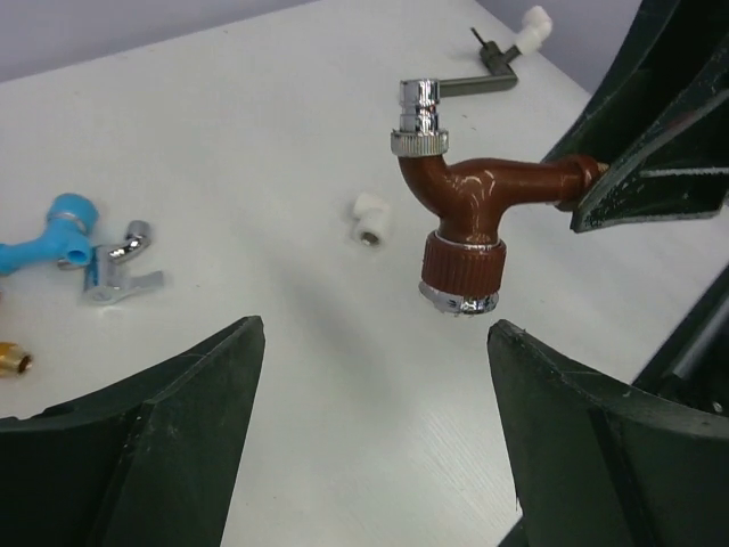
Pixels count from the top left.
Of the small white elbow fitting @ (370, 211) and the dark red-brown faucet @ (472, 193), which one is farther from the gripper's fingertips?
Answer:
The small white elbow fitting.
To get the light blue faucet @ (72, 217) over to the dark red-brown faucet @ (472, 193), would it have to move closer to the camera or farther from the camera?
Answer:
Closer.
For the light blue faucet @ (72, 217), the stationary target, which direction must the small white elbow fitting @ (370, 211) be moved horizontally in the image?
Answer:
Left.
